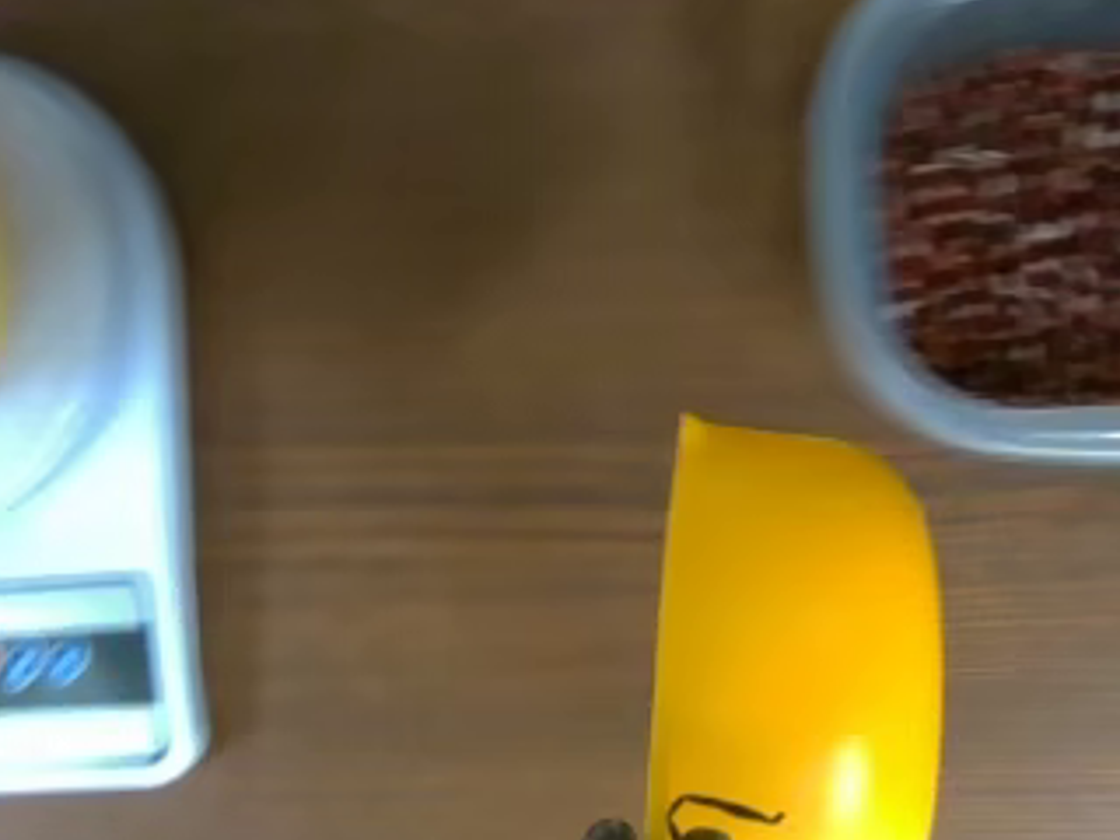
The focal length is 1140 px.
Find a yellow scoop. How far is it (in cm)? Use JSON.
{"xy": [799, 642], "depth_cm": 11.0}
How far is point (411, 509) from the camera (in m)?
0.34
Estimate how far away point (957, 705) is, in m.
0.32
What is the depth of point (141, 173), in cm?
34.4
